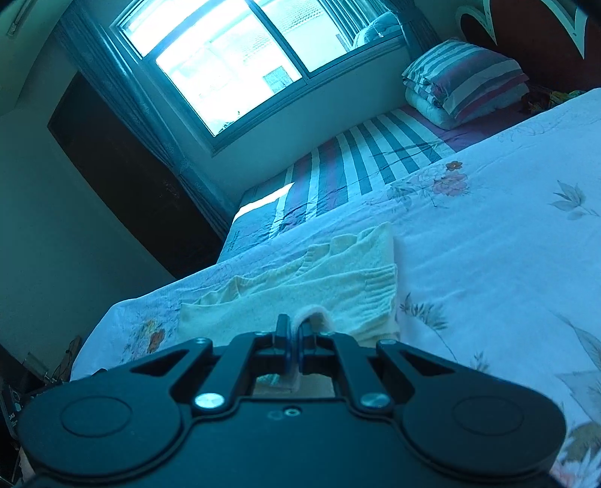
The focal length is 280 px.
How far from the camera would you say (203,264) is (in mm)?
2552

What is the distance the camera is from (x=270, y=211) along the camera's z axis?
4.890 ft

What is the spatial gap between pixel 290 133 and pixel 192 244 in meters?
1.317

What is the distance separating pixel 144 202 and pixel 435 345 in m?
2.514

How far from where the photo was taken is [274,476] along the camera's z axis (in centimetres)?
3.9

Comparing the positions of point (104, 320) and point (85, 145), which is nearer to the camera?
point (104, 320)

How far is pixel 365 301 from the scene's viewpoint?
0.994 ft

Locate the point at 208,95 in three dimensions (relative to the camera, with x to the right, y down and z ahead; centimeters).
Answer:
(-63.7, -120.0, 176.4)

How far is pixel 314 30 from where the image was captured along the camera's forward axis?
56.62 inches

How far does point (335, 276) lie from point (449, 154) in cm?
88.0

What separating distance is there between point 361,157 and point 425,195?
1.051m

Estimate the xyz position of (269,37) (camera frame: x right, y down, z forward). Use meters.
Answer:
(-0.164, -1.482, 1.467)

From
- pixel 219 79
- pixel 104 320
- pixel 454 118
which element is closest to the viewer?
pixel 104 320

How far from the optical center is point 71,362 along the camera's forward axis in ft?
4.424

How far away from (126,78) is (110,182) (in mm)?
1015

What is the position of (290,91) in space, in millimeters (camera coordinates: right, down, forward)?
(-22, -1111, 1652)

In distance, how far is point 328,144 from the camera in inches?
70.21

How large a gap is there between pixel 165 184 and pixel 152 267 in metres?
0.954

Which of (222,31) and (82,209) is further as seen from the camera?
(82,209)

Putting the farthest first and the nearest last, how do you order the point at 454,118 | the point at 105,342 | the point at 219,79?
1. the point at 219,79
2. the point at 454,118
3. the point at 105,342

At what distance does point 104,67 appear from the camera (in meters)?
1.315

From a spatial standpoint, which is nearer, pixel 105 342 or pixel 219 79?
pixel 105 342

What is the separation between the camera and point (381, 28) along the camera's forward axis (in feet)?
4.997
